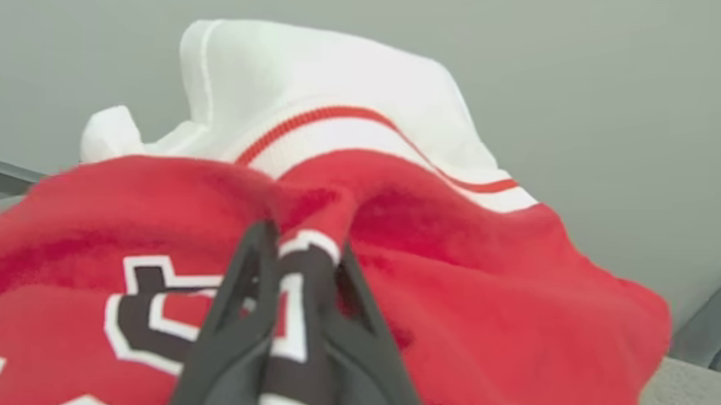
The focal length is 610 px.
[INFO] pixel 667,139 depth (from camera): 52.4 cm
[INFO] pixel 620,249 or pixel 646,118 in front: pixel 646,118
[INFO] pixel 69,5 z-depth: 52.1 cm
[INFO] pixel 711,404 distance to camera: 31.5 cm
